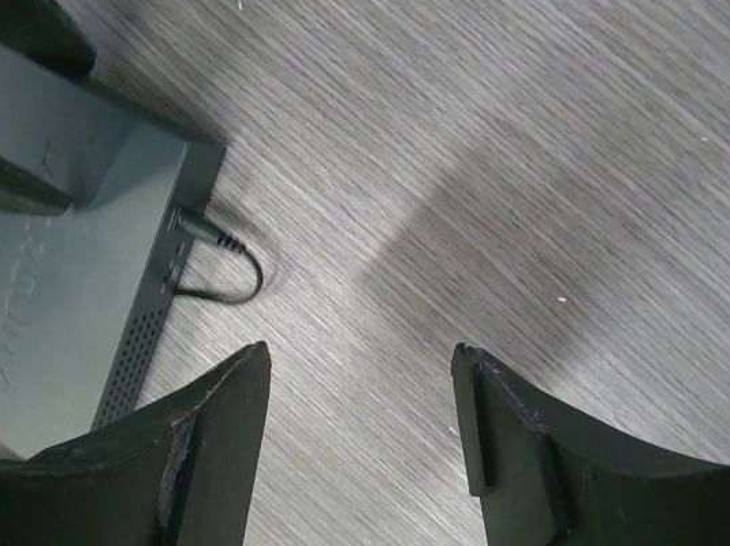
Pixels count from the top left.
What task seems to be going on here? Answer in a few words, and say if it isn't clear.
Not clear from this photo
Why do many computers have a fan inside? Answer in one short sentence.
The fan moves air to carry heat away from the parts.
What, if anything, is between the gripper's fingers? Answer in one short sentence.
The gripper's fingers are open and not holding anything.
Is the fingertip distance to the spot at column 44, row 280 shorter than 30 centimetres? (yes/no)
yes
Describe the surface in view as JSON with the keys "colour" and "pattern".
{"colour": "grey", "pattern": "fine streaks"}
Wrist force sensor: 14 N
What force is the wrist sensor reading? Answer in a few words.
14 N
